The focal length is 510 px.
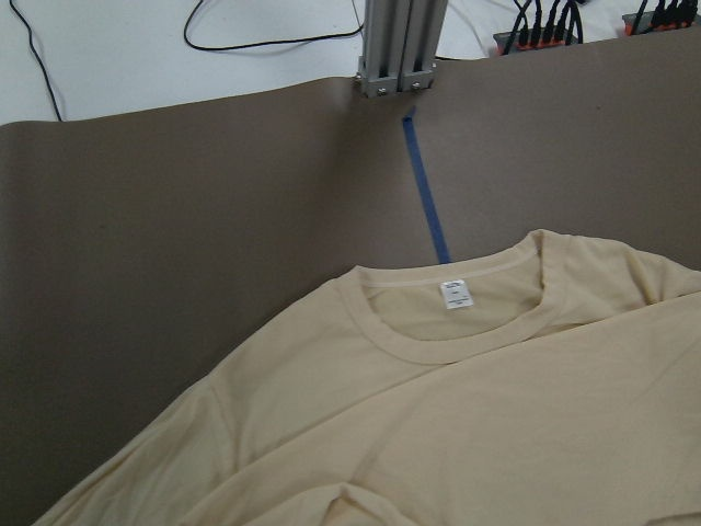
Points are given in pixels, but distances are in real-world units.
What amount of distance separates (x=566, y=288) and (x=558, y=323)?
0.103 ft

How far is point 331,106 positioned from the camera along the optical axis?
1.569 ft

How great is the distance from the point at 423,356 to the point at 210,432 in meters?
0.17

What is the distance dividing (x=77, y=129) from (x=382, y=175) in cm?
28.4

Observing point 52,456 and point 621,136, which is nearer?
point 52,456

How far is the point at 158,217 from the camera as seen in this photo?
0.43 meters

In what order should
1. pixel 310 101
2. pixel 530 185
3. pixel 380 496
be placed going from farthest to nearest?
pixel 310 101 > pixel 530 185 > pixel 380 496

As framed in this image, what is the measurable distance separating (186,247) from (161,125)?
0.13 m

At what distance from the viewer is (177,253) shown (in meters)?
0.42

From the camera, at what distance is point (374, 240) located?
428 mm

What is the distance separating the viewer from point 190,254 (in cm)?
42.1

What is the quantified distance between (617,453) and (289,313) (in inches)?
10.31

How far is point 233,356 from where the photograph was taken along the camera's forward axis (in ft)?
1.27

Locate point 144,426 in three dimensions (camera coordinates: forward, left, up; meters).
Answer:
(0.370, 0.152, -0.121)

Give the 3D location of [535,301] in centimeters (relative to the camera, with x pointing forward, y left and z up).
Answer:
(40.8, -14.8, -3.3)

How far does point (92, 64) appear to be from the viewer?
627 millimetres

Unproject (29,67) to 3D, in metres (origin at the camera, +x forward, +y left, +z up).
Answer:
(0.623, 0.399, 0.240)

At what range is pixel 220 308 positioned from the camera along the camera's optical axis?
0.41m

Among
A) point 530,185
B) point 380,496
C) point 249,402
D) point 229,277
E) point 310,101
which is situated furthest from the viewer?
point 310,101

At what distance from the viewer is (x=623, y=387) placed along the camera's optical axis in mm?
383

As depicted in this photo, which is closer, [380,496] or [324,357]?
[380,496]

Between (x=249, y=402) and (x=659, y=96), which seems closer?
(x=249, y=402)

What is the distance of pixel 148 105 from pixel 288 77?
0.560 ft
